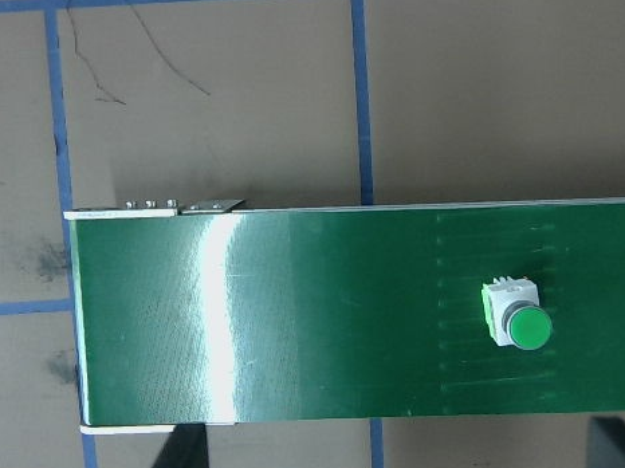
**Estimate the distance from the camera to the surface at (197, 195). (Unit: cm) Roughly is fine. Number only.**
50

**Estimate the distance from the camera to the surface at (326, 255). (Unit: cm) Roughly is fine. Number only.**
43

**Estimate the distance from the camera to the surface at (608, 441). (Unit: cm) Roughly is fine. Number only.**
13

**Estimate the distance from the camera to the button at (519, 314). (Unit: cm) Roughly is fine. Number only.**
38

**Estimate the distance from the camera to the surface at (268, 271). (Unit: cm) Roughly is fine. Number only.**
44

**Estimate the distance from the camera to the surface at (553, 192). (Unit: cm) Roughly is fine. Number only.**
48

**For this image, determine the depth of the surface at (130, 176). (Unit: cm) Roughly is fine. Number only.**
50

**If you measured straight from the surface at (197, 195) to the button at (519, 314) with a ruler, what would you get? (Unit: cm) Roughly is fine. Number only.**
26

